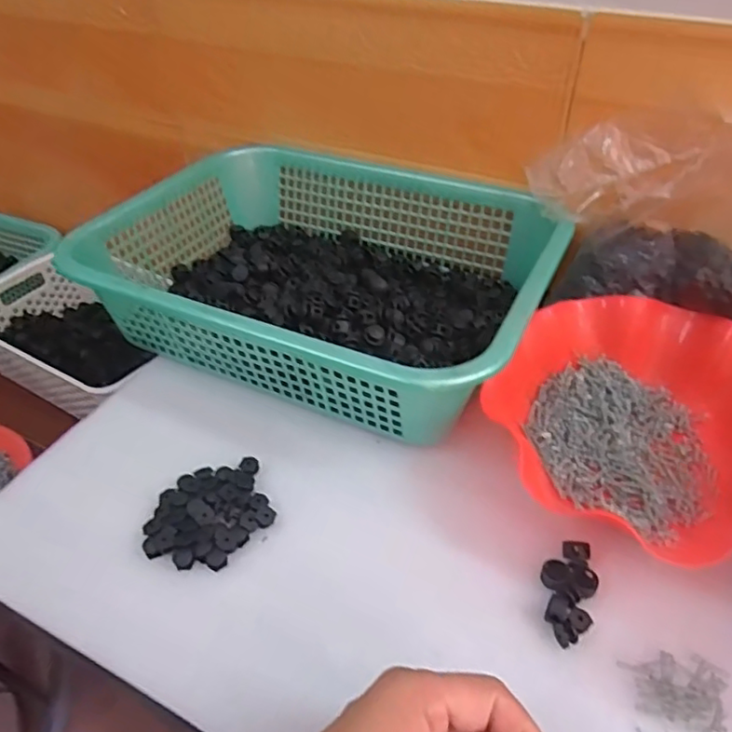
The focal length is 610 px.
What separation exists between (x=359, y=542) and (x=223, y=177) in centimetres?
43.9

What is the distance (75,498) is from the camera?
1.414 ft

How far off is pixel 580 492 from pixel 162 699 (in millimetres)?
298

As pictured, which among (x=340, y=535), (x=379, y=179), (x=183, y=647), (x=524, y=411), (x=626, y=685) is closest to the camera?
(x=626, y=685)

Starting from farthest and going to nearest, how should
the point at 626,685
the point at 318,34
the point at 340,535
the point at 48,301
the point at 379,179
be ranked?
the point at 48,301 > the point at 379,179 > the point at 318,34 > the point at 340,535 > the point at 626,685

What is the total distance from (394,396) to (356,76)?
0.368 metres

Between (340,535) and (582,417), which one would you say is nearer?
(340,535)

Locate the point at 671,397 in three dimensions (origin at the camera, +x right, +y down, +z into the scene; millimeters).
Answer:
(242, 25, 478)

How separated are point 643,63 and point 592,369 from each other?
0.794 feet

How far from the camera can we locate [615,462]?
1.431 ft

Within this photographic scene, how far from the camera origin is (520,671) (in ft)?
1.141

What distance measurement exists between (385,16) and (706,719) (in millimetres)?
559

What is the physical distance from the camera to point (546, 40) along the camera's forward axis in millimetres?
493

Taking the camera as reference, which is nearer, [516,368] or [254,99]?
[516,368]

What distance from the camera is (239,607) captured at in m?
0.389

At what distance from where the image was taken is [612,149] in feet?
1.670

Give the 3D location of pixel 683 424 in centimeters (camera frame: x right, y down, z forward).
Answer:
(24.3, 4.5, 46.4)

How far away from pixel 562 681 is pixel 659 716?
50 millimetres

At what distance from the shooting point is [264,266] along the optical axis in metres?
0.576

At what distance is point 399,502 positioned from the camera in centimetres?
43.5

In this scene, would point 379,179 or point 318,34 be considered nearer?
point 318,34

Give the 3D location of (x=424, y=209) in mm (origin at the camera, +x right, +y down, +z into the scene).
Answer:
(61, -163, 630)

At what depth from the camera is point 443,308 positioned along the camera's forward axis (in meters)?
0.554
